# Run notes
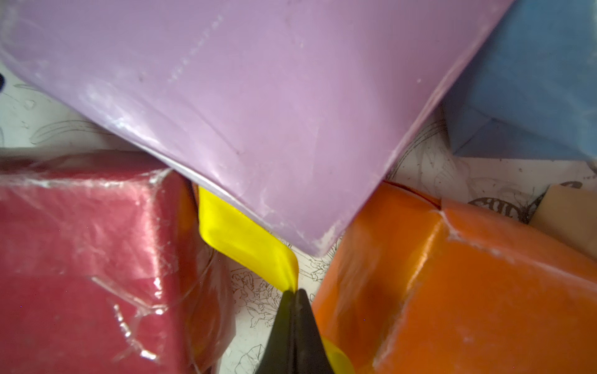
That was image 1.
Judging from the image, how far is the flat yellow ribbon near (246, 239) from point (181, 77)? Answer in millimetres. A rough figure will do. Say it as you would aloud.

sixty-four millimetres

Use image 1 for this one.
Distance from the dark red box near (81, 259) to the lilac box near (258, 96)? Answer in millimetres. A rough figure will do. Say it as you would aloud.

eighty-nine millimetres

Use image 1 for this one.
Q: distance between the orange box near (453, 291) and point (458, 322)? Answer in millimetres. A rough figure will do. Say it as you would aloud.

fifteen millimetres

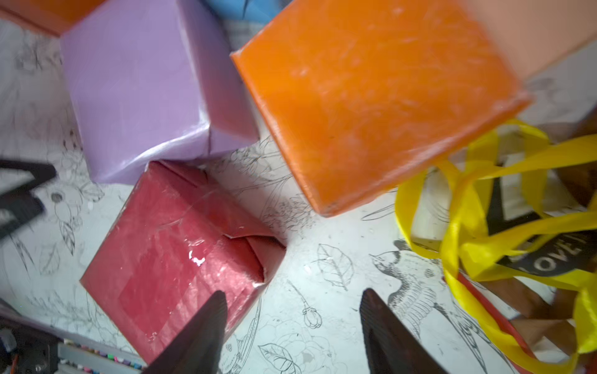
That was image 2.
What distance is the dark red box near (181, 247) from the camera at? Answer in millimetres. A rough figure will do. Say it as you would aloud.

one hundred sixty-seven millimetres

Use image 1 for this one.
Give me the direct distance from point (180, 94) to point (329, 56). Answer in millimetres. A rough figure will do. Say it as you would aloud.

fifty-one millimetres

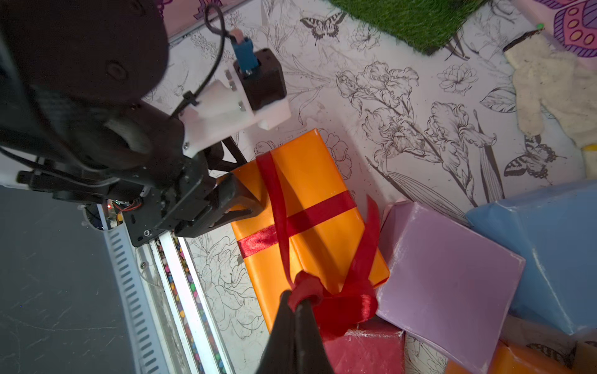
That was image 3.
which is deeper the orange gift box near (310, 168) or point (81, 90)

the orange gift box near (310, 168)

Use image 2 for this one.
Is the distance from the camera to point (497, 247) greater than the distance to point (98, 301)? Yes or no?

no

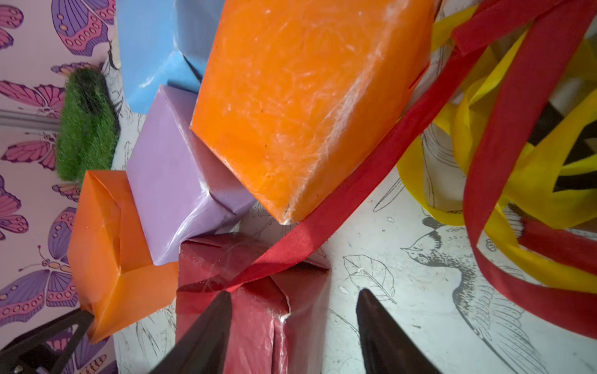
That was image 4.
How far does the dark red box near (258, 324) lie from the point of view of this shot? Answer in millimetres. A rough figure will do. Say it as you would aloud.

one hundred forty-nine millimetres

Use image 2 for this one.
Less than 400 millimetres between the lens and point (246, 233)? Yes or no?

yes

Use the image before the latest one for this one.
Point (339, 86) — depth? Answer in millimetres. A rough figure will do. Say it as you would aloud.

three hundred eighty-six millimetres

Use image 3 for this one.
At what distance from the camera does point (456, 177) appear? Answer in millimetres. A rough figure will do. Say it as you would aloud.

three hundred thirty-four millimetres

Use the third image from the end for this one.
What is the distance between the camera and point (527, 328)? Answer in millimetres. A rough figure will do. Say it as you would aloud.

one hundred seventy-five millimetres

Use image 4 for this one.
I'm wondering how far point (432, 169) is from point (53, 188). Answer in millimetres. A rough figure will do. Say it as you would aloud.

nine hundred fifty-three millimetres

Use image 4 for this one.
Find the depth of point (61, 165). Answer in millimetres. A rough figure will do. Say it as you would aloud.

six hundred fourteen millimetres

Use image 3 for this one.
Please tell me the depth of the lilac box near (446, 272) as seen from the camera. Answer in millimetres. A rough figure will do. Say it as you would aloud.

two hundred forty millimetres

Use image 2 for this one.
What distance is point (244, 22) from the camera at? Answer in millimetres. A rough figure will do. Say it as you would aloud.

two hundred twenty-five millimetres

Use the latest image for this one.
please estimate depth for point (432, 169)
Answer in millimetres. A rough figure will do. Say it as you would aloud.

one hundred fifty-one millimetres

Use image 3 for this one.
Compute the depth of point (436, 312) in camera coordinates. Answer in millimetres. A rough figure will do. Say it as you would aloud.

two hundred thirty-two millimetres

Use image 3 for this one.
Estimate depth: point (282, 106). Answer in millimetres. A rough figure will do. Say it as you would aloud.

one hundred seventy-one millimetres

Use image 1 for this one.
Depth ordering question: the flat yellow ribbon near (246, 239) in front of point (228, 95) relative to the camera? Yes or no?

no

